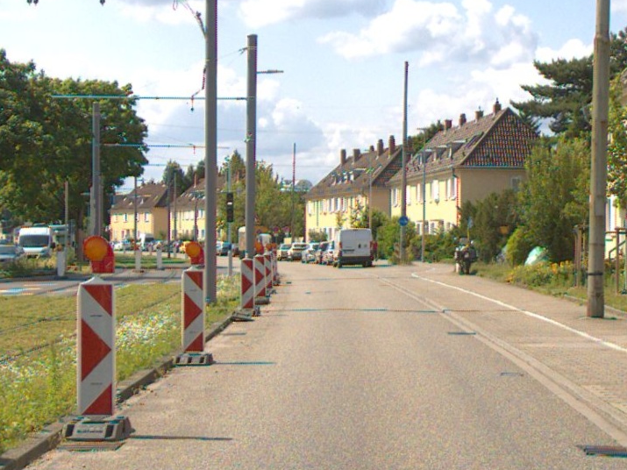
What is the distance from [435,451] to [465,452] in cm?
22

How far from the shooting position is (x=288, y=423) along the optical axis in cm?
1144

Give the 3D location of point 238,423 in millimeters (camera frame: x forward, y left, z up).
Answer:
(11543, 604, -1464)

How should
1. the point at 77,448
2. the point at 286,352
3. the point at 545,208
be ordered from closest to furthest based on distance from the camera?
the point at 77,448
the point at 286,352
the point at 545,208

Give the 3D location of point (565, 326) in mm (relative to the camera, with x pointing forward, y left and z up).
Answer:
(24065, -4318, -1495)

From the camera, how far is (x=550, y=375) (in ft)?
51.6

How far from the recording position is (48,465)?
9.61m

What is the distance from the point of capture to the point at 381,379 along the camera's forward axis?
15063 mm

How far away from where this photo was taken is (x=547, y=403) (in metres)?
13.1

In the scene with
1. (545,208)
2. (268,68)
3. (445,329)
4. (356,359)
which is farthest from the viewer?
(268,68)

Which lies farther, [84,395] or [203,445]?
[84,395]

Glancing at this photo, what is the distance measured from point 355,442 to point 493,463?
4.06 ft

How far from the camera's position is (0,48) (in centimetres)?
6962

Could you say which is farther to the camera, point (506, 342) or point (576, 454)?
point (506, 342)

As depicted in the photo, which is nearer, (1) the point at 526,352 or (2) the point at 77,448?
(2) the point at 77,448

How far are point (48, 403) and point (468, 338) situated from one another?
10.4m

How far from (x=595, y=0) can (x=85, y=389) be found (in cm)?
1689

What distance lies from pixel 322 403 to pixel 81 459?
3482mm

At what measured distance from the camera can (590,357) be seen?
17.6 m

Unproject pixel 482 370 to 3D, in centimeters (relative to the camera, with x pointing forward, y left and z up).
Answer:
(1614, -194, -148)

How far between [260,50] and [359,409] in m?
49.4

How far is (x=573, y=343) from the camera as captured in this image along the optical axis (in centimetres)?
2004

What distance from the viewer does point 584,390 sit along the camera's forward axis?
45.5 ft
